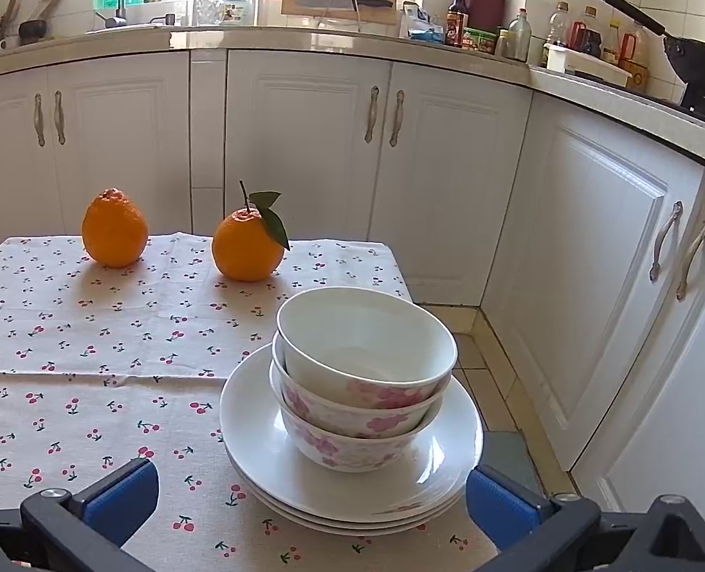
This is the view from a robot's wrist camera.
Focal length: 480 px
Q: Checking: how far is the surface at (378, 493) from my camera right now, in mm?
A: I'd estimate 287 millimetres.
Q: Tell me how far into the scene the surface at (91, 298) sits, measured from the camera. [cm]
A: The depth is 48 centimetres.
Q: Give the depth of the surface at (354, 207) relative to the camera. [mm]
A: It's about 1256 millimetres away.
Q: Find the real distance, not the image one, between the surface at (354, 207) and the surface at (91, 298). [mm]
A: Approximately 859 millimetres.
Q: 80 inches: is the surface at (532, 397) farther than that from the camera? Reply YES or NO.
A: NO
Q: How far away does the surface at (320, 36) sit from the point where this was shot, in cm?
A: Somewhere near 98 centimetres.
